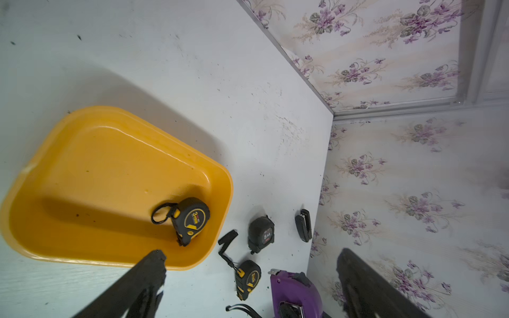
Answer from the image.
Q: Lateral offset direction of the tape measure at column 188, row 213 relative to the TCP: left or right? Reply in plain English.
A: Relative to the end effector, the tape measure at column 188, row 213 falls on the left.
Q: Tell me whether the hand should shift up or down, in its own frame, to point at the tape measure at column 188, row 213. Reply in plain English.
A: In the gripper frame, the vertical direction toward the tape measure at column 188, row 213 is down.
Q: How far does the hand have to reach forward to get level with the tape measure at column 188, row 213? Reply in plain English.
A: Counting only the direction the gripper points, the tape measure at column 188, row 213 is ahead of the jaw tips by 0.168 meters.
